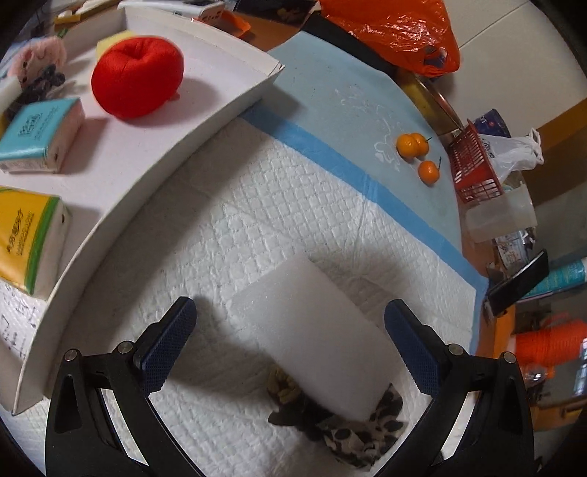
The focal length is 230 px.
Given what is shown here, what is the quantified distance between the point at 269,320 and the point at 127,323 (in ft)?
0.270

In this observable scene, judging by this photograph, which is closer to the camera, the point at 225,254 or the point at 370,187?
the point at 225,254

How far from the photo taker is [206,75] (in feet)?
0.510

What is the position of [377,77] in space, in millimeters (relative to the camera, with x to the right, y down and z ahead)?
(146, -272, 286)

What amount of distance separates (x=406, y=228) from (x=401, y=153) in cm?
11.3

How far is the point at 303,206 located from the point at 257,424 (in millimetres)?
152

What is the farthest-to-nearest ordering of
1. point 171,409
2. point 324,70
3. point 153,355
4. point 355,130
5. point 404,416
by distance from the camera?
1. point 324,70
2. point 355,130
3. point 404,416
4. point 171,409
5. point 153,355

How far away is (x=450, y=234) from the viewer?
0.904 feet

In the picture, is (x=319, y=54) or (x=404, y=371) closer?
(x=404, y=371)

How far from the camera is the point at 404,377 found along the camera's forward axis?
0.159 m

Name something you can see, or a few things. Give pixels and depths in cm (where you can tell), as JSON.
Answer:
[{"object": "red basket", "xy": [473, 165], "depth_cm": 30.6}, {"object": "leopard-print cloth", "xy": [341, 429]}, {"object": "red plush apple", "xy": [135, 77], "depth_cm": 8.5}, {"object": "yellow tissue pack", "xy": [29, 238]}, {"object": "white foam block", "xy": [315, 337], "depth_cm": 13.2}, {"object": "blue tissue pack", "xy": [40, 135]}]

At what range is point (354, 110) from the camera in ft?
0.809

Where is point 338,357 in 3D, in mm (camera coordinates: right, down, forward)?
(31, 76, 130)

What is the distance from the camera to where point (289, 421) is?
0.334 ft

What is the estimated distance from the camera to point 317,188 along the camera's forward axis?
0.174 m

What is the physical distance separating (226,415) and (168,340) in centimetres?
6.6

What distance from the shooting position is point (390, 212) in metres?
0.210

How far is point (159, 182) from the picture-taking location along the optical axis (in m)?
0.109
